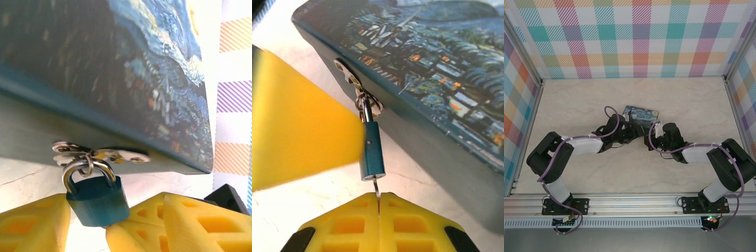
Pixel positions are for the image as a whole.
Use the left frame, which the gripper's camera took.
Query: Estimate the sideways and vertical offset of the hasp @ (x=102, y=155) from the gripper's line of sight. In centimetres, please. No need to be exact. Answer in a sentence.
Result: Shift 1 cm to the left and 3 cm up.
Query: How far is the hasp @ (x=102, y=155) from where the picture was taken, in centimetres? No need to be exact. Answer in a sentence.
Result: It's about 8 cm away.
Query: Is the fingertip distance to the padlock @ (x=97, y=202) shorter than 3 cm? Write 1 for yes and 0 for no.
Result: 1
